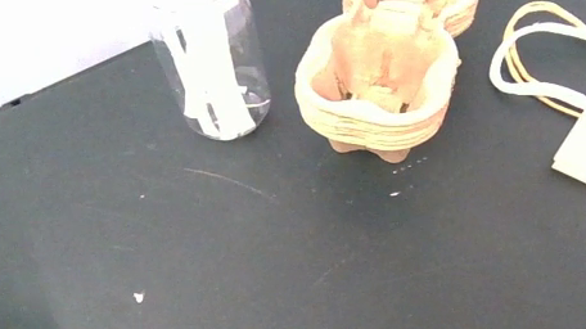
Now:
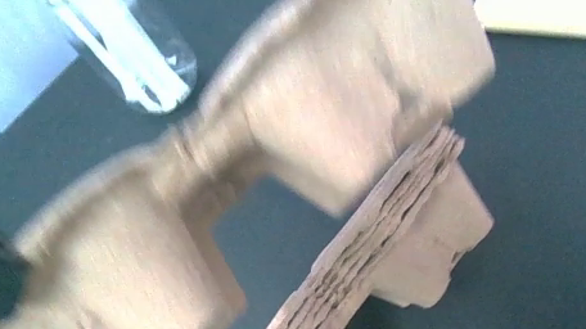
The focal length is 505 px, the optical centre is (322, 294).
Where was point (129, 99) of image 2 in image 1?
[187, 114]
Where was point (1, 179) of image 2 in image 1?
[17, 146]
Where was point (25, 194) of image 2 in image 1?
[39, 172]
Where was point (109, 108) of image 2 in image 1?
[164, 113]
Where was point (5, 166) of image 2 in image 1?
[25, 134]
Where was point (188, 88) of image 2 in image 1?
[253, 123]
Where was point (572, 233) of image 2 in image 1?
out of view
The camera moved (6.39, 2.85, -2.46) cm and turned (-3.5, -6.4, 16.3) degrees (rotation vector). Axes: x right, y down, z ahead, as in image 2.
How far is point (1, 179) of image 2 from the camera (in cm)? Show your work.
Same point in image 1: (17, 146)
Lens distortion: small
Corrected for the turn = (17, 146) rotated by (3.5, 6.4, -16.3) degrees = (54, 203)
Parallax in x = 54 - 1 = 53 px
Pixels from centre = 54 - 322 = -268 px
Depth = (focal length * move right - pixels from centre * move ahead) / parallax = (505 * 6.39 - (-268) * (-2.46)) / 53 = (3226.95 - 659.28) / 53 = 2567.67 / 53 = 48.4 cm
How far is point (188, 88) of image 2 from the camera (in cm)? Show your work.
Same point in image 1: (253, 123)
Lens distortion: small
Corrected for the turn = (253, 123) rotated by (3.5, 6.4, -16.3) degrees = (258, 110)
Parallax in x = 258 - 188 = 70 px
Pixels from centre = 258 - 322 = -64 px
Depth = (focal length * move right - pixels from centre * move ahead) / parallax = (505 * 6.39 - (-64) * (-2.46)) / 70 = (3226.95 - 157.44) / 70 = 3069.51 / 70 = 43.9 cm
